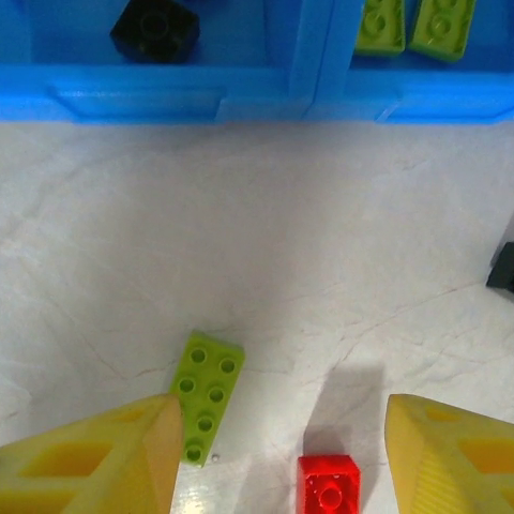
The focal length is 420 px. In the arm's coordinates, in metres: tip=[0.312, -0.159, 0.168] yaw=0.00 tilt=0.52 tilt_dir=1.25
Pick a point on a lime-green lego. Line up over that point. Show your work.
Lime-green lego: at (211, 363)
Where the gripper would land: (235, 330)
Gap right in the image ≈ -0.013 m
Gap up in the image ≈ -0.015 m
Image right, in the arm's axes = (cos(yaw), sin(yaw)) = (cos(0.00), sin(0.00)) = (1.000, 0.000)
Image up, in the arm's axes = (-sin(yaw), cos(yaw)) = (0.000, 1.000)
Move = gap right * image right + gap up * image up = -0.013 * (1.000, 0.000) + (-0.015) * (0.000, 1.000) = (-0.013, -0.015) m
Target = tip + move = (0.312, -0.159) + (-0.013, -0.015) = (0.299, -0.174) m
Length of the move = sqrt((-0.013)^2 + (-0.015)^2) = 0.01985 m
Lined up already (within 0.02 m)? 0.01985 < 0.02, so yes
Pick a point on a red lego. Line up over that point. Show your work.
Red lego: at (327, 477)
Where the gripper would land: (235, 330)
Gap right in the image ≈ 0.048 m
Gap up in the image ≈ -0.079 m
Image right, in the arm's axes = (cos(yaw), sin(yaw)) = (cos(0.00), sin(0.00)) = (1.000, 0.000)
Image up, in the arm's axes = (-sin(yaw), cos(yaw)) = (0.000, 1.000)
Move = gap right * image right + gap up * image up = 0.048 * (1.000, 0.000) + (-0.079) * (0.000, 1.000) = (0.048, -0.079) m
Target = tip + move = (0.312, -0.159) + (0.048, -0.079) = (0.360, -0.238) m
Length of the move = sqrt(0.048^2 + (-0.079)^2) = 0.092 m
Lined up already (within 0.02 m)? 0.092 >= 0.02, so no
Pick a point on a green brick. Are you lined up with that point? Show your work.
Green brick: at (382, 27)
Where the gripper would land: (235, 330)
Gap right in the image ≈ 0.083 m
Gap up in the image ≈ 0.171 m
Image right, in the arm's axes = (cos(yaw), sin(yaw)) = (cos(0.00), sin(0.00)) = (1.000, 0.000)
Image up, in the arm's axes = (-sin(yaw), cos(yaw)) = (0.000, 1.000)
Move = gap right * image right + gap up * image up = 0.083 * (1.000, 0.000) + 0.171 * (0.000, 1.000) = (0.083, 0.171) m
Target = tip + move = (0.312, -0.159) + (0.083, 0.171) = (0.395, 0.012) m
Length of the move = sqrt(0.083^2 + 0.171^2) = 0.190 m
Lined up (within 0.02 m)? 0.190 >= 0.02, so no
